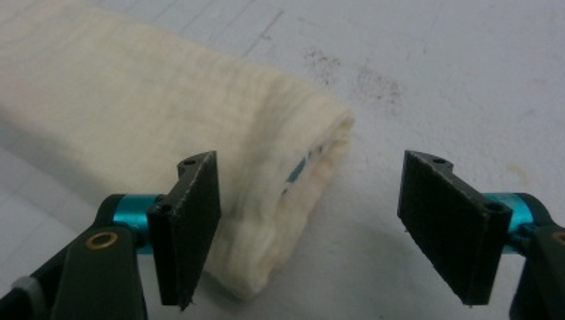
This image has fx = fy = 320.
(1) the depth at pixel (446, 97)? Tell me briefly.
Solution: In camera coordinates, pixel (446, 97) has a depth of 5.5 in.
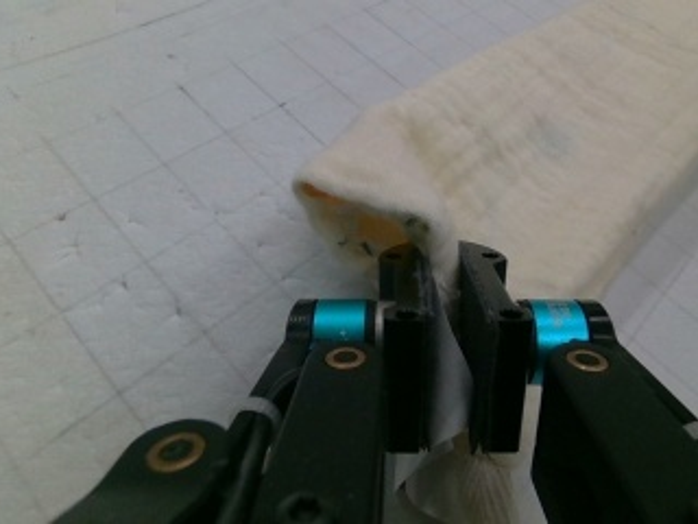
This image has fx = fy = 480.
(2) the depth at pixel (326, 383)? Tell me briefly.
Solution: In camera coordinates, pixel (326, 383) has a depth of 2.5 in.
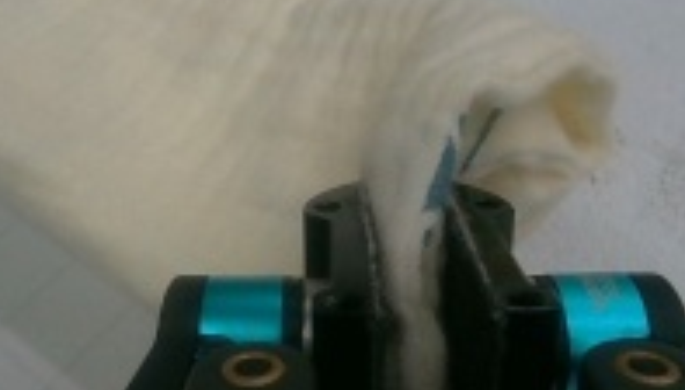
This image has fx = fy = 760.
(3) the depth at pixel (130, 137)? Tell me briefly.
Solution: In camera coordinates, pixel (130, 137) has a depth of 6.7 in.
